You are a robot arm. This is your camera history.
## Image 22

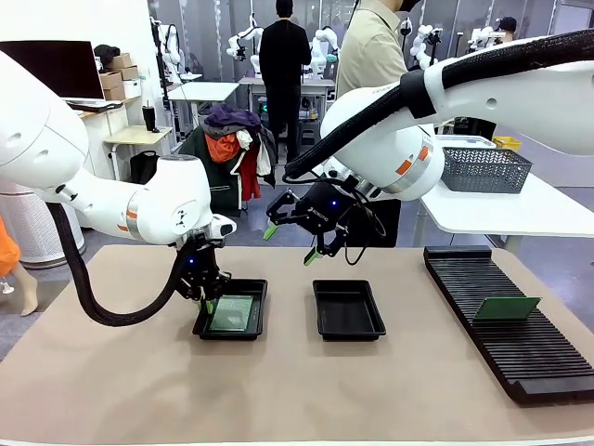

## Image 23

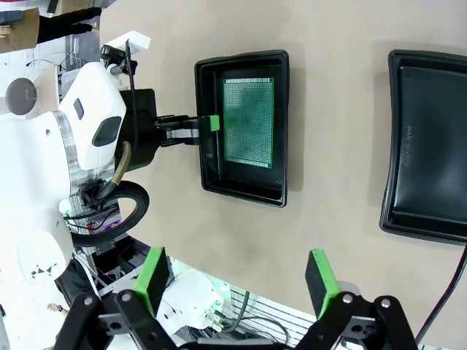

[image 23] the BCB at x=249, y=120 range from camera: 13.7 in.
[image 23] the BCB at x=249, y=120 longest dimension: 4.7 in.
